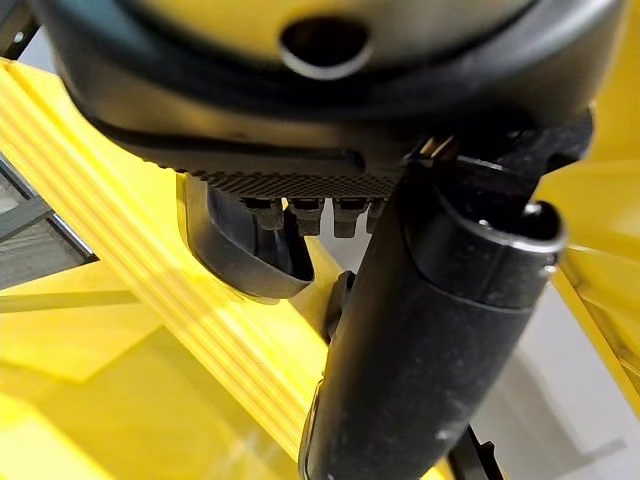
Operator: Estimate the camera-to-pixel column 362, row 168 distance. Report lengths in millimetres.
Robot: 60 millimeters from the camera.
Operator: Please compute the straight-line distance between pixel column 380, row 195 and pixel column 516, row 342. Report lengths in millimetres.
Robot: Estimated: 47 millimeters.
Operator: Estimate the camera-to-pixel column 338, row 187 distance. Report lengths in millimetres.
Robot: 77 millimeters, roughly.
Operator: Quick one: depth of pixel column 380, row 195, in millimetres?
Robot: That's 81 millimeters.
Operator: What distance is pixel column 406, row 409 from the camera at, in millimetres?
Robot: It's roughly 73 millimeters from the lens.
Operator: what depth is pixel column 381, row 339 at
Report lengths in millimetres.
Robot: That's 70 millimeters.
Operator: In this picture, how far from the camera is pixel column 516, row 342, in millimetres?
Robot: Around 67 millimeters.
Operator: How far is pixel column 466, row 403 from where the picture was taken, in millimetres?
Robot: I'd estimate 71 millimeters.
